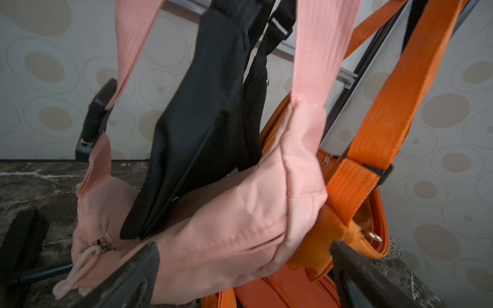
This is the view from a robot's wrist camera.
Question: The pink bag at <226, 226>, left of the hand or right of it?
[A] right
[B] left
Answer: B

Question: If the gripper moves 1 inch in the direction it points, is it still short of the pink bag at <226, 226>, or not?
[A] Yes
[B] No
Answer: B

